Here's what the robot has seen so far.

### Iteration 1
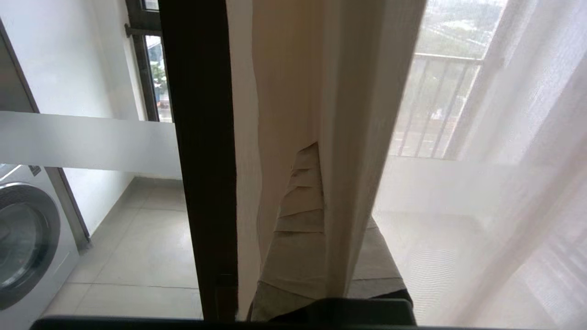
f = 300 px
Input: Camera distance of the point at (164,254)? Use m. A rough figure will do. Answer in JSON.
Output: {"result_m": 1.7}
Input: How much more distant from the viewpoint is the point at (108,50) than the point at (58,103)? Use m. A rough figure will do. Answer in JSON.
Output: {"result_m": 0.3}
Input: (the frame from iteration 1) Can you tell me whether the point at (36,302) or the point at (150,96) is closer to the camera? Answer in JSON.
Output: {"result": "point at (36,302)"}

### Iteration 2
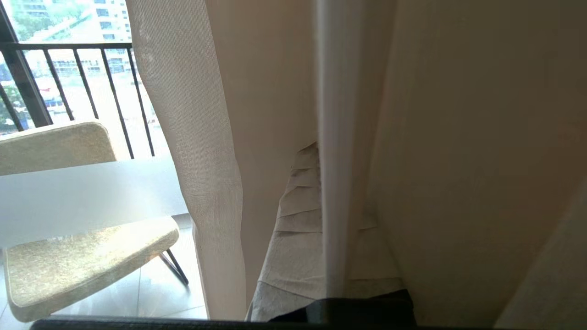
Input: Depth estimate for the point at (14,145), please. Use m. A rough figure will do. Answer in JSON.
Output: {"result_m": 1.2}
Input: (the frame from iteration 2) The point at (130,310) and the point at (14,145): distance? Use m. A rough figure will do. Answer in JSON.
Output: {"result_m": 0.9}
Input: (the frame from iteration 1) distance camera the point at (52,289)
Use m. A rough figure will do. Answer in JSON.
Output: {"result_m": 1.4}
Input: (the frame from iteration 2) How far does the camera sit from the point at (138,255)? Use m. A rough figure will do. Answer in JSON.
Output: {"result_m": 1.2}
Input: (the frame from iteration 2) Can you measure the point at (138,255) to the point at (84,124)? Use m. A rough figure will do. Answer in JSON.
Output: {"result_m": 0.7}
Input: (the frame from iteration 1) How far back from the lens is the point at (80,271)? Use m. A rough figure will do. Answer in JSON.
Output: {"result_m": 1.5}
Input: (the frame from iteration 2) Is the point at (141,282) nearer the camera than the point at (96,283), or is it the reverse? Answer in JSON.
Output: {"result": "point at (96,283)"}
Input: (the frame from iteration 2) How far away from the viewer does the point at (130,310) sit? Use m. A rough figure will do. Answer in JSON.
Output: {"result_m": 1.4}
